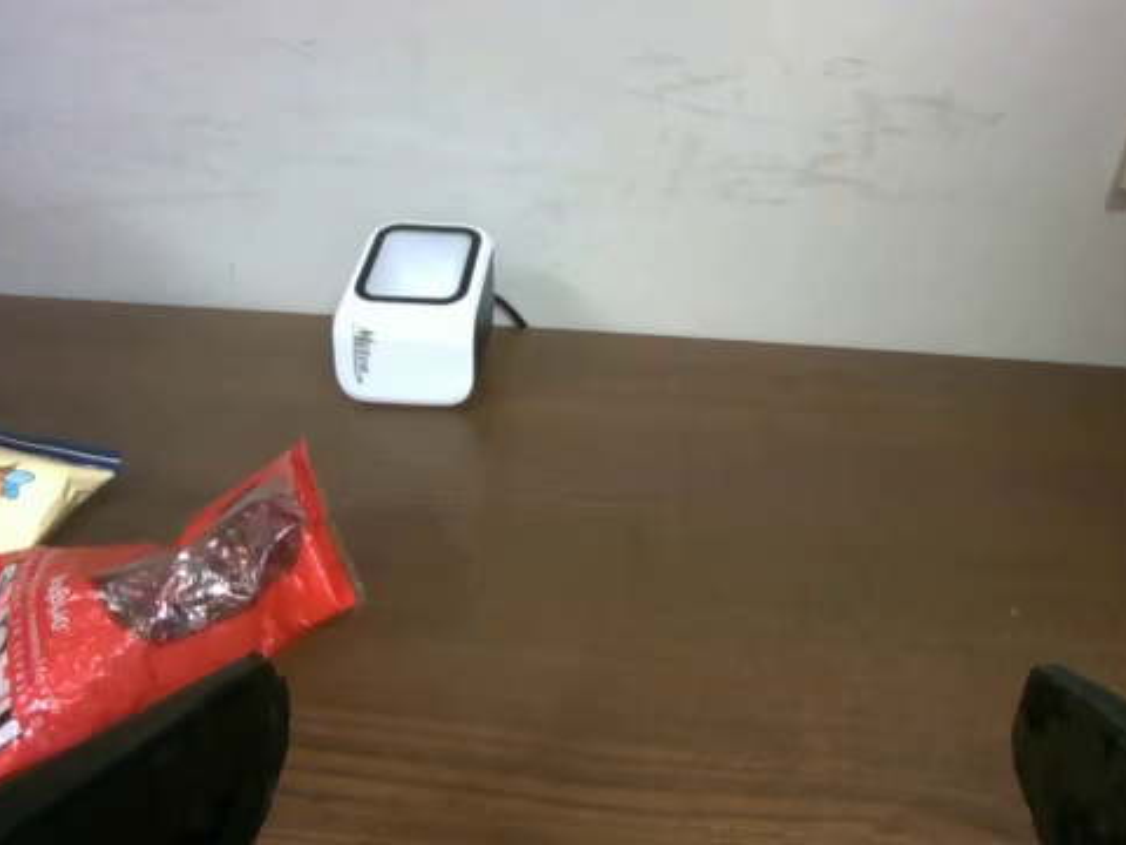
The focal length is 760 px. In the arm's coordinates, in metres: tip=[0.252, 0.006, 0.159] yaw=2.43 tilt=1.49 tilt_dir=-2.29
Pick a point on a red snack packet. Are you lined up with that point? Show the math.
Red snack packet: pixel (62, 632)
Spot straight below the gripper: below the image
Offset right in the image ≈ -0.205 m
Offset up in the image ≈ 0.132 m
Image right, in the arm's axes = (cos(yaw), sin(yaw)) = (cos(2.43), sin(2.43)) = (-0.757, 0.653)
Image up, in the arm's axes = (-sin(yaw), cos(yaw)) = (-0.653, -0.757)
Move = offset right × image right + offset up × image up = -0.205 × (-0.757, 0.653) + 0.132 × (-0.653, -0.757) = (0.069, -0.234) m
New position = tip + move = (0.252, 0.006) + (0.069, -0.234) = (0.321, -0.228) m
Length of the move = √(0.069² + (-0.234)²) = 0.244 m
Lined up (within 0.02 m)? 0.244 ≥ 0.02, so no
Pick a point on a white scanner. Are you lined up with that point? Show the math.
White scanner: pixel (411, 327)
Spot straight below the gripper: below the image
Offset right in the image ≈ -0.146 m
Offset up in the image ≈ 0.377 m
Image right, in the arm's axes = (cos(yaw), sin(yaw)) = (cos(2.43), sin(2.43)) = (-0.757, 0.653)
Image up, in the arm's axes = (-sin(yaw), cos(yaw)) = (-0.653, -0.757)
Move = offset right × image right + offset up × image up = -0.146 × (-0.757, 0.653) + 0.377 × (-0.653, -0.757) = (-0.136, -0.381) m
New position = tip + move = (0.252, 0.006) + (-0.136, -0.381) = (0.116, -0.375) m
Length of the move = √((-0.136)² + (-0.381)²) = 0.405 m
Lined up (within 0.02 m)? 0.405 ≥ 0.02, so no
